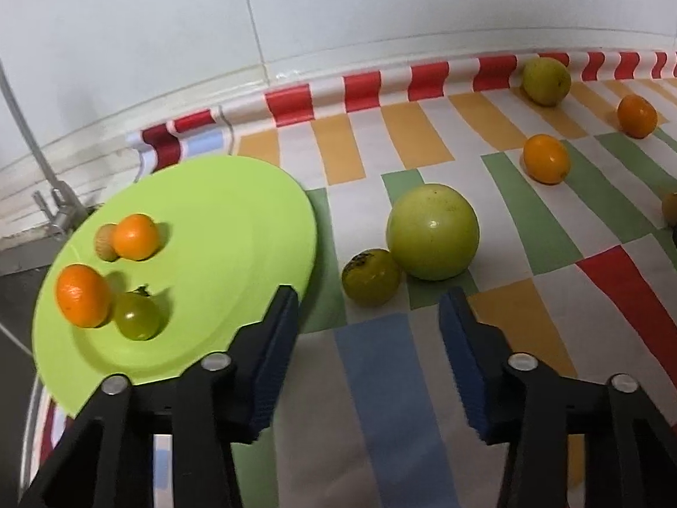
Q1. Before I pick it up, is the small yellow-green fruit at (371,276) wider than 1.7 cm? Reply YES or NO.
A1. YES

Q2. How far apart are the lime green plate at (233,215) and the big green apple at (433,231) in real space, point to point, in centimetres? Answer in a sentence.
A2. The 3D distance between the lime green plate and the big green apple comes to 14.1 cm.

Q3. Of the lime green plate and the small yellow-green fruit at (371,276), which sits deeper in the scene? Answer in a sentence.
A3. Comparing the lime green plate with the small yellow-green fruit at (371,276), the object at greater depth is the lime green plate.

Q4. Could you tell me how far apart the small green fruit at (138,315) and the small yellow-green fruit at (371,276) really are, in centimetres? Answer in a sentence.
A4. Measured in 3D, the distance from the small green fruit at (138,315) to the small yellow-green fruit at (371,276) is 12.8 cm.

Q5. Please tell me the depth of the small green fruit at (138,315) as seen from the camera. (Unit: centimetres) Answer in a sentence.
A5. The distance from the camera to the small green fruit at (138,315) is 15.8 cm.

